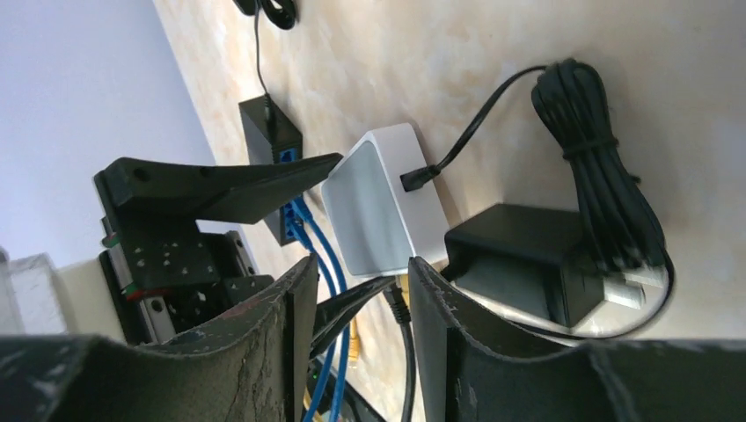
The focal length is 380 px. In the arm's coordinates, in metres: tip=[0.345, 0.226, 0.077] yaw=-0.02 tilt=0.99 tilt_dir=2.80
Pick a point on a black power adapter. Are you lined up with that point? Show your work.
Black power adapter: at (528, 264)
Going straight down, the gripper lands at: (474, 214)
Gap right in the picture ≈ 0.049 m
Gap up in the picture ≈ 0.023 m (measured parallel to the ground, though from here the point appears below the landing spot)
Picture right, in the arm's axes = (cos(yaw), sin(yaw)) = (cos(-0.02), sin(-0.02)) = (1.000, -0.020)
Picture up, in the arm's axes = (-sin(yaw), cos(yaw)) = (0.020, 1.000)
Move = gap right × picture right + gap up × picture up = 0.049 × (1.000, -0.020) + 0.023 × (0.020, 1.000) = (0.049, 0.022) m
Target = tip + move = (0.345, 0.226) + (0.049, 0.022) = (0.394, 0.248) m
Length of the move = √(0.049² + 0.022²) = 0.054 m
Lined up (within 0.02 m)? 0.054 ≥ 0.02, so no
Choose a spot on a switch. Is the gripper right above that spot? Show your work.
Switch: at (387, 207)
Going straight down, the gripper lands at: (474, 214)
Gap right in the picture ≈ -0.028 m
Gap up in the picture ≈ 0.000 m
Picture right, in the arm's axes = (cos(yaw), sin(yaw)) = (cos(-0.02), sin(-0.02)) = (1.000, -0.020)
Picture up, in the arm's axes = (-sin(yaw), cos(yaw)) = (0.020, 1.000)
Move = gap right × picture right + gap up × picture up = -0.028 × (1.000, -0.020) + 0.000 × (0.020, 1.000) = (-0.028, 0.001) m
Target = tip + move = (0.345, 0.226) + (-0.028, 0.001) = (0.317, 0.227) m
Length of the move = √((-0.028)² + 0.001²) = 0.028 m
Lined up (within 0.02 m)? 0.028 ≥ 0.02, so no
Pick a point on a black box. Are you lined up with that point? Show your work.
Black box: at (273, 145)
Going straight down, the gripper lands at: (474, 214)
Gap right in the picture ≈ -0.183 m
Gap up in the picture ≈ -0.027 m (measured parallel to the ground, though from here the point appears above the landing spot)
Picture right, in the arm's axes = (cos(yaw), sin(yaw)) = (cos(-0.02), sin(-0.02)) = (1.000, -0.020)
Picture up, in the arm's axes = (-sin(yaw), cos(yaw)) = (0.020, 1.000)
Move = gap right × picture right + gap up × picture up = -0.183 × (1.000, -0.020) + (-0.027) × (0.020, 1.000) = (-0.184, -0.023) m
Target = tip + move = (0.345, 0.226) + (-0.184, -0.023) = (0.161, 0.203) m
Length of the move = √((-0.184)² + (-0.023)²) = 0.185 m
Lined up (within 0.02 m)? 0.185 ≥ 0.02, so no
